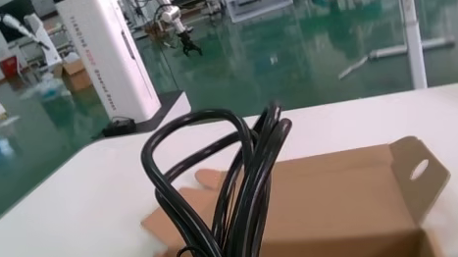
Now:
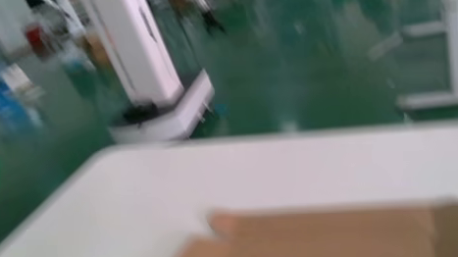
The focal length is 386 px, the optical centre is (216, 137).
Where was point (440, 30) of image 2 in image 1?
[403, 50]
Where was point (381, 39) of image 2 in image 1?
[349, 65]
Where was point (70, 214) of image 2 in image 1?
[60, 191]
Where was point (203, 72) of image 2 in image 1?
[183, 94]
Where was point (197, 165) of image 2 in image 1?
[182, 142]
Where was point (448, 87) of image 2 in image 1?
hidden
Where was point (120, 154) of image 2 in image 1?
[107, 142]
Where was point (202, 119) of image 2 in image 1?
hidden
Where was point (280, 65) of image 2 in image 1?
[256, 88]
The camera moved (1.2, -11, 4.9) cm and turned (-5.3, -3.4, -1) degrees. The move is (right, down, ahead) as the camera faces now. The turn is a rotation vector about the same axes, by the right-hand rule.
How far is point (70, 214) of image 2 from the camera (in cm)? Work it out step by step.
In image 1: (60, 191)
Lens distortion: small
Corrected for the turn = (60, 191) rotated by (5.3, 3.4, 1) degrees = (87, 152)
Parallax in y = 152 - 214 = -62 px
Pixels from centre = 152 - 137 = 15 px
Depth = (focal length * move down - pixels from centre * move ahead) / parallax = (386 * (-11) - 15 * 4.9) / (-62) = (-4246 - 73.5) / (-62) = -4319.5 / (-62) = 69.7 cm
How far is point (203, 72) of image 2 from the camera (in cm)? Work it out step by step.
In image 1: (183, 94)
Lens distortion: small
Corrected for the turn = (183, 94) rotated by (5.3, 3.4, 1) degrees = (207, 57)
Parallax in y = 57 - 72 = -15 px
Pixels from centre = 57 - 137 = -80 px
Depth = (focal length * move down - pixels from centre * move ahead) / parallax = (386 * (-11) - (-80) * 4.9) / (-15) = (-4246 - (-392)) / (-15) = -3854 / (-15) = 256.9 cm
